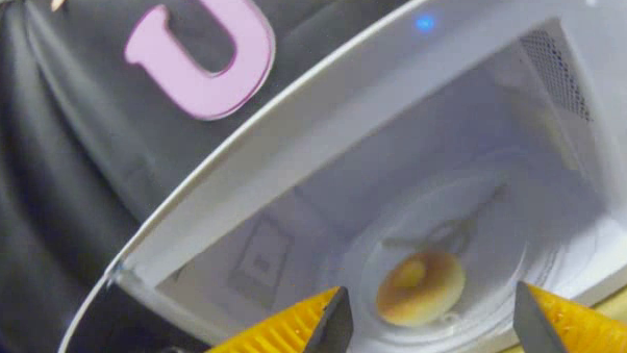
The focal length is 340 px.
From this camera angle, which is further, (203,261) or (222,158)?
(203,261)

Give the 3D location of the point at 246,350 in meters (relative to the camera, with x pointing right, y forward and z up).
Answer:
(-0.029, 0.098, -0.066)

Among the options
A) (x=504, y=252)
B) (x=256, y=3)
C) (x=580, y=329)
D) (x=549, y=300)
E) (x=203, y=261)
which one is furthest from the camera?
(x=256, y=3)

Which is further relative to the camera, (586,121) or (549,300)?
(586,121)

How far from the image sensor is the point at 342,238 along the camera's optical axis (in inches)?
15.98

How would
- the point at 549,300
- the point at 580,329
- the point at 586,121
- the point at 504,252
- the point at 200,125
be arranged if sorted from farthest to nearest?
the point at 200,125
the point at 504,252
the point at 586,121
the point at 549,300
the point at 580,329

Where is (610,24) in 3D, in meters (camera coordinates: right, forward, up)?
(0.109, 0.076, 0.068)

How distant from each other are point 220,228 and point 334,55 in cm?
11.0

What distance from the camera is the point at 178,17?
20.47 inches

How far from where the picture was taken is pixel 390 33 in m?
0.10

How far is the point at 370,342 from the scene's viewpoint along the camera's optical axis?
0.25 meters

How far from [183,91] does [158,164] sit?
0.20 metres

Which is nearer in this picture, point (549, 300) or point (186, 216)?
point (549, 300)

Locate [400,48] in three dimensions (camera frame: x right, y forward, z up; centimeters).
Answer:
(2.8, 10.5, 5.1)

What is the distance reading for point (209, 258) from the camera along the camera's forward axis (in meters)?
0.27

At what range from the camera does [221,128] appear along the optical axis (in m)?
0.62

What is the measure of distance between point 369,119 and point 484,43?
2.13 inches

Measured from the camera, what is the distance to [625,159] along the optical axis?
4.16 inches

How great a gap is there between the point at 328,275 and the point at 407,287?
120mm

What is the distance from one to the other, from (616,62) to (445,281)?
0.712 feet

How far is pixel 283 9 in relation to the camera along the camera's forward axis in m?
0.48

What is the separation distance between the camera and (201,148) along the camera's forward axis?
2.129 ft

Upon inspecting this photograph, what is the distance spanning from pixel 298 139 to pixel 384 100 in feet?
0.12
